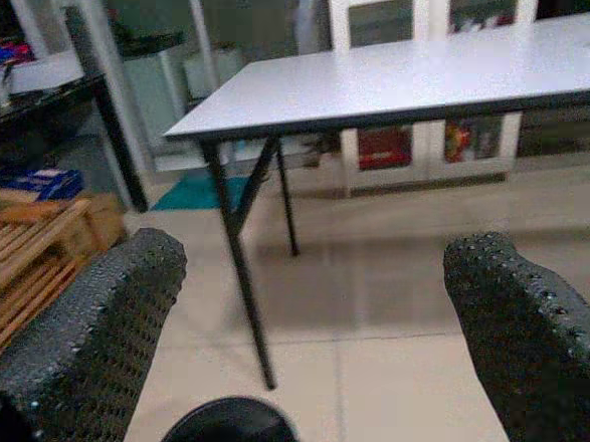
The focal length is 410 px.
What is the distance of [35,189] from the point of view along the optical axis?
4.224 ft

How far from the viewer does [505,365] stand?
7.8 centimetres

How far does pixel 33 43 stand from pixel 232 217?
3.864ft

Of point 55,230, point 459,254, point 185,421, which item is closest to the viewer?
point 459,254

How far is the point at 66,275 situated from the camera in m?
1.230

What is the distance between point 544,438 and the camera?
0.068 m

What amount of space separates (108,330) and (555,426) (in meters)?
0.074

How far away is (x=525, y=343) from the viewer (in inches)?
2.81

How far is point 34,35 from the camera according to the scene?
1387 mm

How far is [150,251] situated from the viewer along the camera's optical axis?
84 millimetres

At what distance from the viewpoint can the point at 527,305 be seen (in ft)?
0.234

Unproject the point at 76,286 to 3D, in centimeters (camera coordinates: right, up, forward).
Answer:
(-3.9, -1.2, 7.1)

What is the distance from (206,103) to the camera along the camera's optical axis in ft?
2.708

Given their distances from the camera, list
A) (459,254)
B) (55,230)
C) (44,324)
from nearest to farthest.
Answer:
1. (44,324)
2. (459,254)
3. (55,230)

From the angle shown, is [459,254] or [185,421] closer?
[459,254]

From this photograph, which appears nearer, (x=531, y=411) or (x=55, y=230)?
(x=531, y=411)

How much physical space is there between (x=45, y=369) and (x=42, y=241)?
1082 millimetres

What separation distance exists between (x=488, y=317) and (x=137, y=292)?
0.229 ft

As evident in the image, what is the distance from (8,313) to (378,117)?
1029mm

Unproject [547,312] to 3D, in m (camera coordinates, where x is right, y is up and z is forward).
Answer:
(0.042, -0.015, 0.068)

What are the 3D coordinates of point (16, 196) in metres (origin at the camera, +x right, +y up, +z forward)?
(-0.876, 0.078, 1.238)

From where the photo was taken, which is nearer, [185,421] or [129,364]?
[129,364]
